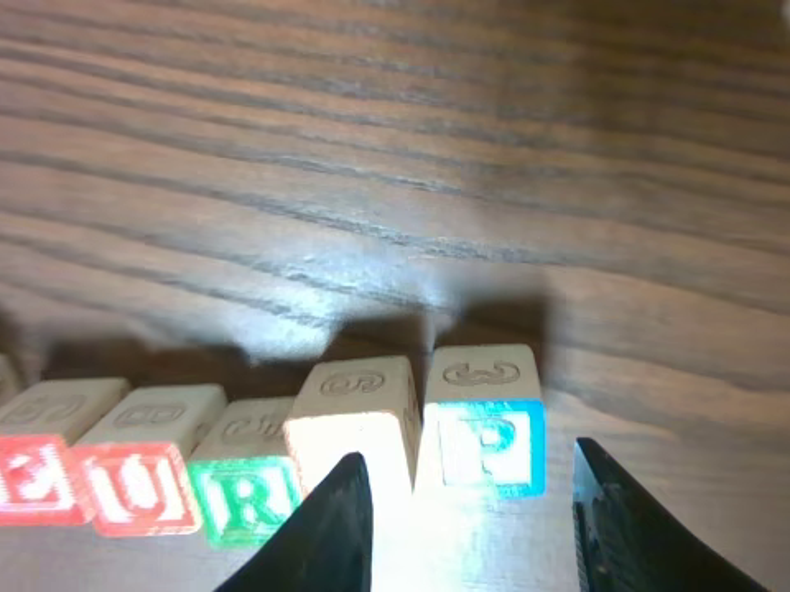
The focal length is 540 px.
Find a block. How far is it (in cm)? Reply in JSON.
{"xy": [12, 453], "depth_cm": 14.2}
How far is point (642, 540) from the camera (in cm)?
6.1
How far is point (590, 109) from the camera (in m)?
0.135
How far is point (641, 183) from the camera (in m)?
0.142
